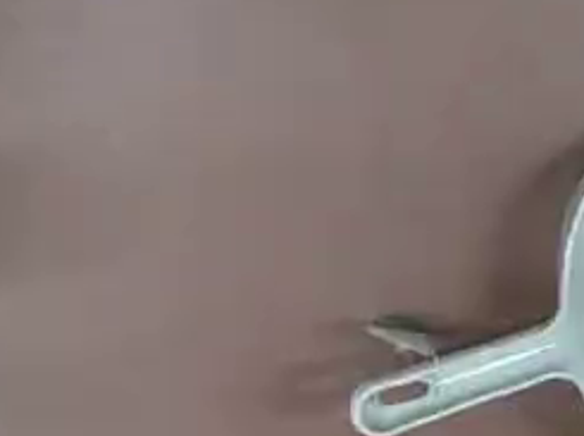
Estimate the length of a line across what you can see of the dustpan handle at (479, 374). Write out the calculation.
Real span ≈ 13.6 cm
Endpoints: (352, 419), (557, 347)
Span in pixels = √((557 - 352)² + (419 - 347)²) = 217 px
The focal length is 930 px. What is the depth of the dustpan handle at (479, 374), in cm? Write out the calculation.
Distance = focal length · real span / span in pixels = 930 · 13.6 / 217 = 58.3 cm
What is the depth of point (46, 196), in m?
0.58
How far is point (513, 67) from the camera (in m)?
0.56
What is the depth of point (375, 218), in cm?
57.7
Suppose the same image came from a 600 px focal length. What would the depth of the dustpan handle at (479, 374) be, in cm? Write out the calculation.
Distance = focal length · real span / span in pixels = 600 · 13.6 / 217 = 37.6 cm
